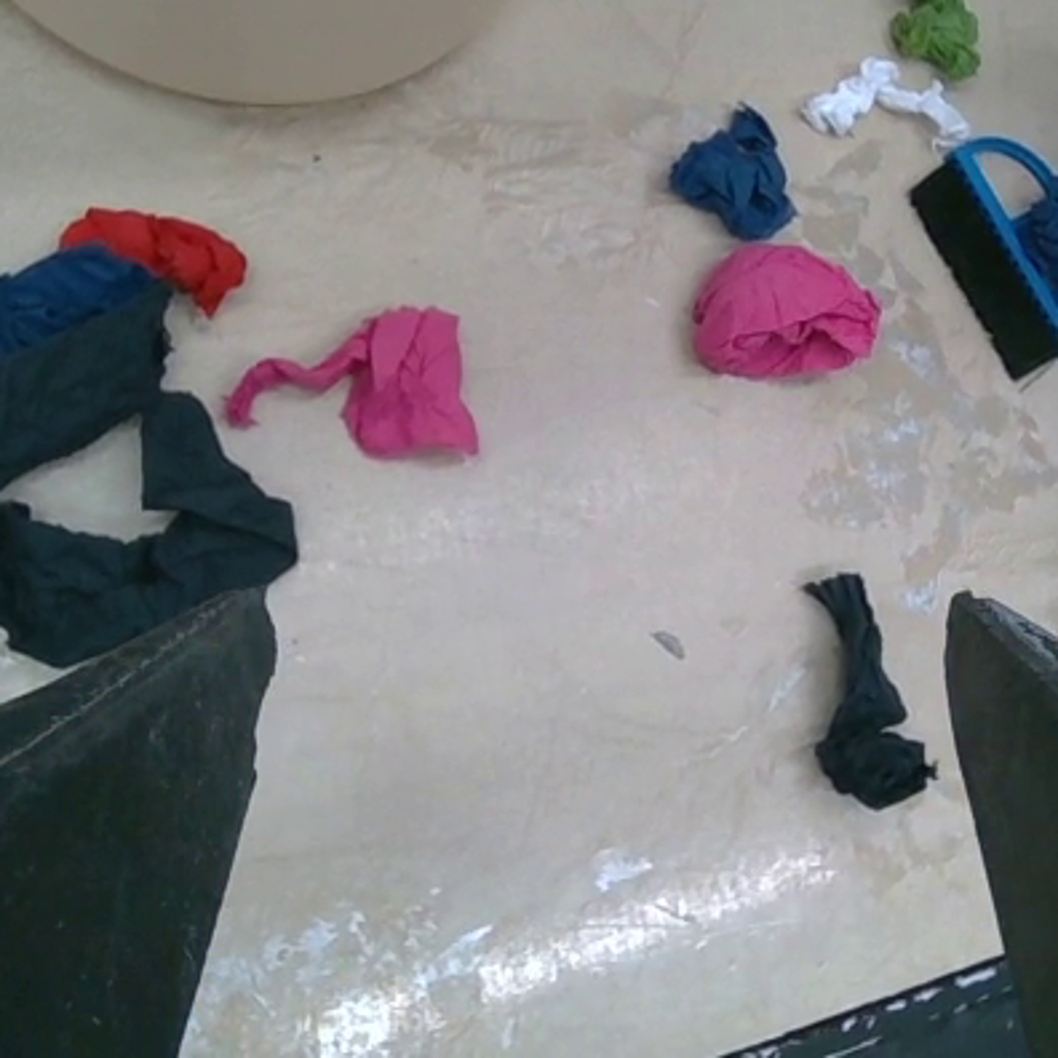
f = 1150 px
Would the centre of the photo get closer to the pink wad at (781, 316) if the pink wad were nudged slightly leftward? Yes.
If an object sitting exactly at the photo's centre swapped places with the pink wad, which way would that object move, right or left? Right.
